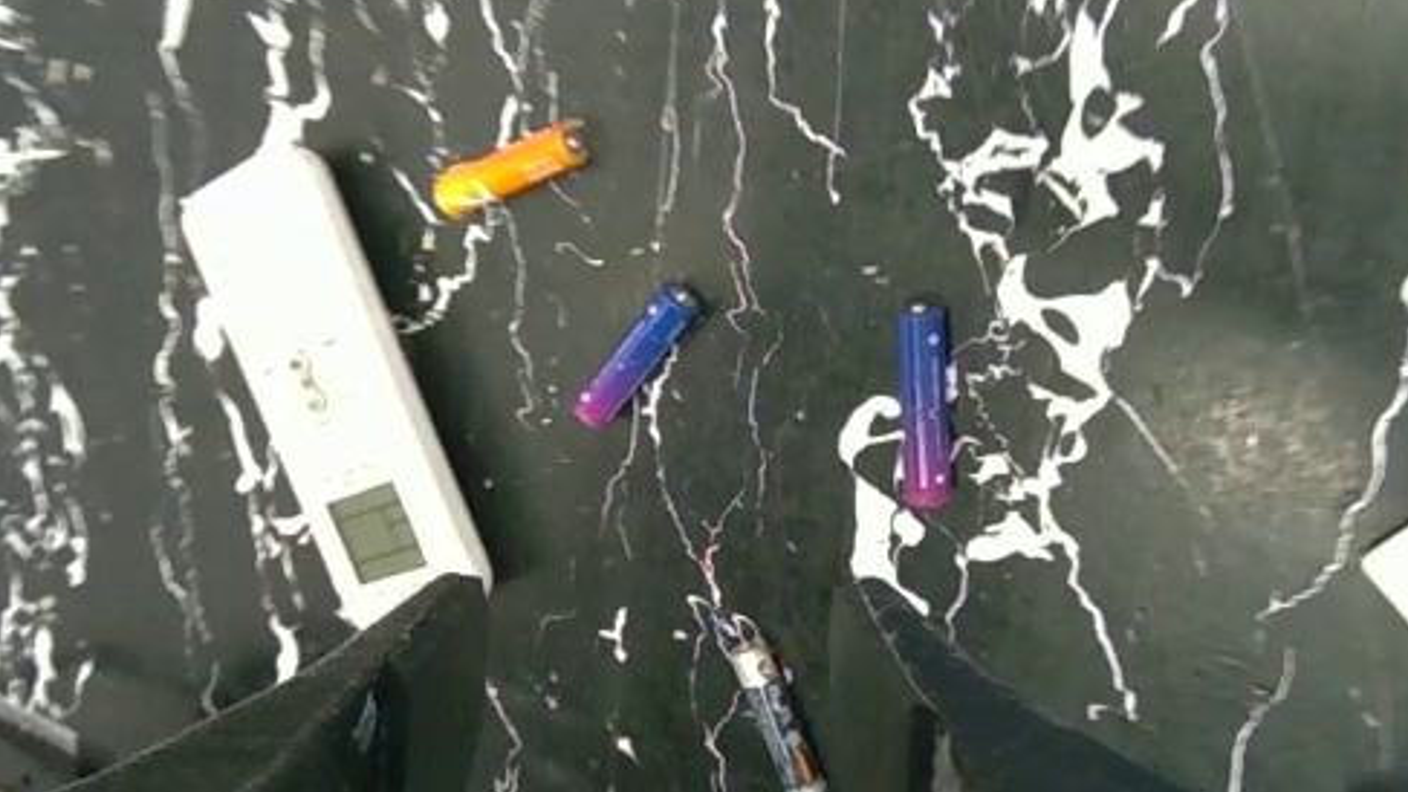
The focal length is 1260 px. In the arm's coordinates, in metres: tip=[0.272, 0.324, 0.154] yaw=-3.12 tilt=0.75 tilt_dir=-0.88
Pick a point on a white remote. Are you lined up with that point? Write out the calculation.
White remote: at (284, 270)
Spot straight below the gripper: (1007, 364)
Offset right in the picture ≈ -0.187 m
Offset up in the picture ≈ 0.009 m
Picture right, in the arm's axes = (cos(yaw), sin(yaw)) = (cos(-3.12), sin(-3.12)) = (-1.000, -0.022)
Picture up, in the arm's axes = (-sin(yaw), cos(yaw)) = (0.022, -1.000)
Move = offset right × picture right + offset up × picture up = -0.187 × (-1.000, -0.022) + 0.009 × (0.022, -1.000) = (0.187, -0.005) m
Target = tip + move = (0.272, 0.324) + (0.187, -0.005) = (0.459, 0.319) m
Distance to move = √(0.187² + (-0.005)²) = 0.187 m
Lined up (within 0.02 m)? 0.187 ≥ 0.02, so no
